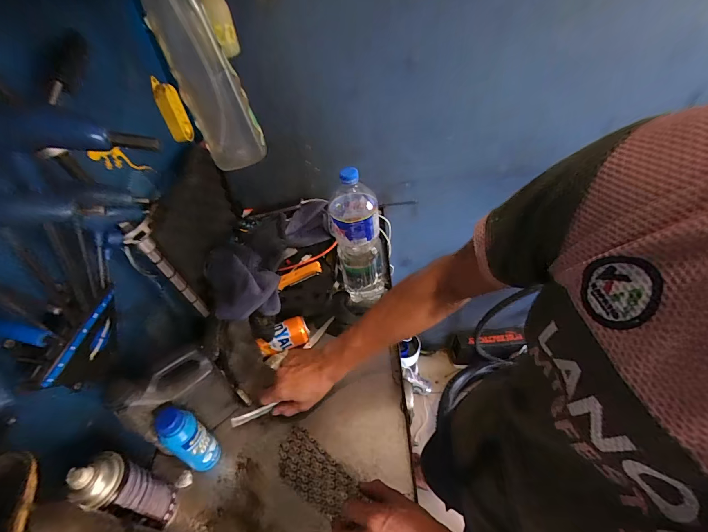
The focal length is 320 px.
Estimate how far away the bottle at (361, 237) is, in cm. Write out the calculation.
Opposite edges: (349, 166), (364, 306)
Physical size ~ 28.3 cm
Size in the image = sqrt((364 - 349)**2 + (306 - 166)**2) = 141 px
Distance = focal length * physical size / size in the image = 320 * 28.3 / 141 = 64.2 cm
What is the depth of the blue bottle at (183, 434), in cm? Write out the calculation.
Opposite edges: (158, 408), (213, 468)
Physical size ~ 12.1 cm
Size in the image = sqrt((213 - 158)**2 + (468 - 408)**2) = 81 px
Distance = focal length * physical size / size in the image = 320 * 12.1 / 81 = 47.8 cm
